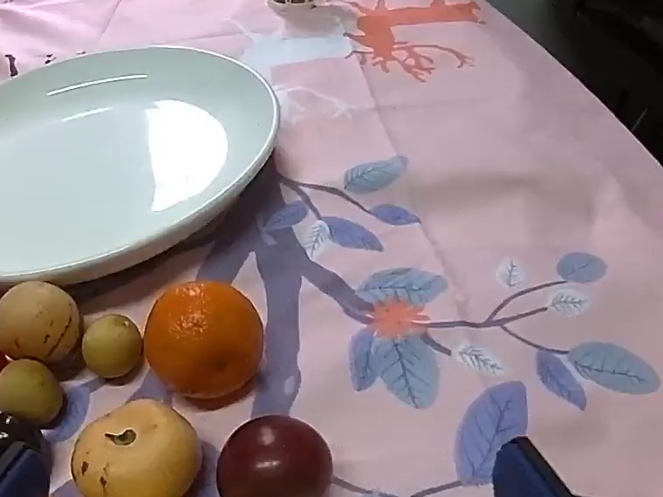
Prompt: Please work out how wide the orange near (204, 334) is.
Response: around 4.5 centimeters

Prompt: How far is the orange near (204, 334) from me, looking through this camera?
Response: around 19.3 centimeters

